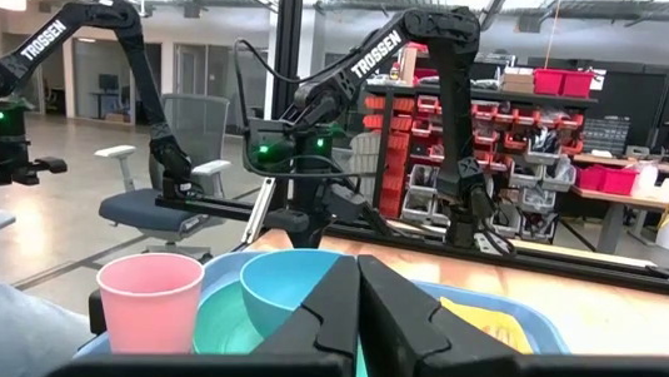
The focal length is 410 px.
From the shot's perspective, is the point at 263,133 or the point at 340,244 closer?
the point at 263,133

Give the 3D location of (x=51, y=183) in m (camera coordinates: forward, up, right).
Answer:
(3.643, 0.048, -2.647)

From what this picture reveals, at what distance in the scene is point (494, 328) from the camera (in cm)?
48.4

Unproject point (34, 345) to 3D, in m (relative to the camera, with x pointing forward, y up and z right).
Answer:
(0.478, -0.195, -0.375)

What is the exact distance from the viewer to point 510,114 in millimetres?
2080

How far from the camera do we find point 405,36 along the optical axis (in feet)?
2.06

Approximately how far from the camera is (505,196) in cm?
219.1

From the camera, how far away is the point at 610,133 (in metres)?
3.66

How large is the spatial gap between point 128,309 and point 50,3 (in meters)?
5.82

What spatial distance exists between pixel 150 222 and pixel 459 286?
162.4 centimetres

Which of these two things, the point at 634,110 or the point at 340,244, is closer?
the point at 340,244

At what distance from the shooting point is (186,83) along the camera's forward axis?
4.81 metres

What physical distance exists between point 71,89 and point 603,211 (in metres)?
5.25

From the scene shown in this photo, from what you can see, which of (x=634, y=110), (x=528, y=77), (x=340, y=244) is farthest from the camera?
(x=634, y=110)

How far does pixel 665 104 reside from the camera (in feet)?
11.94

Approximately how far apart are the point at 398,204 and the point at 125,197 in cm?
151.8

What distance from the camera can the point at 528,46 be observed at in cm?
425.1

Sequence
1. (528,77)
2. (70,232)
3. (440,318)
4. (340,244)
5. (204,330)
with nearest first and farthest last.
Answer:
(440,318)
(204,330)
(340,244)
(528,77)
(70,232)

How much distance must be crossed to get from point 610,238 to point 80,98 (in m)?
5.23

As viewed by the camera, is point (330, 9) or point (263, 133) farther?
point (330, 9)

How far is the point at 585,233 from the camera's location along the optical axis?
131.56 inches

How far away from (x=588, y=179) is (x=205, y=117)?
6.534ft

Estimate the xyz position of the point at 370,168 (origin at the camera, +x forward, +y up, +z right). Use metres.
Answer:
(2.573, 0.124, 0.223)
